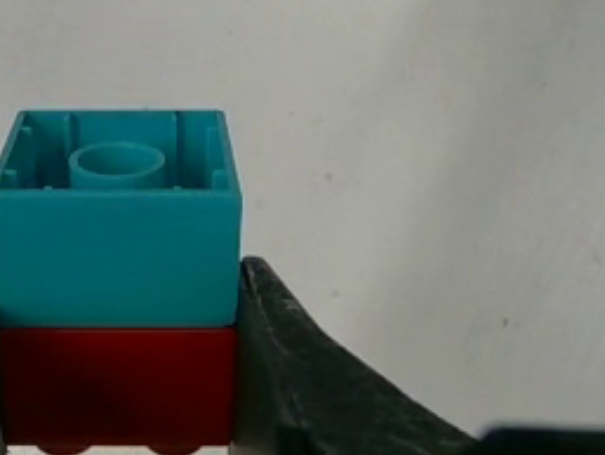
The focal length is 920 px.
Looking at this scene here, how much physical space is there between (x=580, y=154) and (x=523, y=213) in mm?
27

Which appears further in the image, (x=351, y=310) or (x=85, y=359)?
(x=351, y=310)

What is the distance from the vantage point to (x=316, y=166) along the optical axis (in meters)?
0.319

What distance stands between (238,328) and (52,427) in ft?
0.094

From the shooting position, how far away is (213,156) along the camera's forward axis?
12.6 centimetres

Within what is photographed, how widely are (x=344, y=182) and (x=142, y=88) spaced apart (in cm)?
7.9

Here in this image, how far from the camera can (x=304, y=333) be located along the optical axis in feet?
0.364

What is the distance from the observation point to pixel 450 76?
0.323m

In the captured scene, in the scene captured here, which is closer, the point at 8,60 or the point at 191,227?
the point at 191,227

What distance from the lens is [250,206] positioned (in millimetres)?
317

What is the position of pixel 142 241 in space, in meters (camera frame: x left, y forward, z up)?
(0.020, 0.112, -0.002)

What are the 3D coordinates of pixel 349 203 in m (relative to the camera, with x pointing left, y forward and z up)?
(-0.015, 0.317, 0.008)

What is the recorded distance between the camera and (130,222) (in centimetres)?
11.0

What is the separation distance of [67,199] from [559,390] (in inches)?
9.21

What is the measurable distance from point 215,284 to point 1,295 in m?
0.027

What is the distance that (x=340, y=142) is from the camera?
0.320 m

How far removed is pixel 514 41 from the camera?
0.325 m

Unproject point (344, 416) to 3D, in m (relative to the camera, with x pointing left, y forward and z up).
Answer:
(-0.004, 0.087, -0.017)

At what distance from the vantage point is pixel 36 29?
32.6 cm
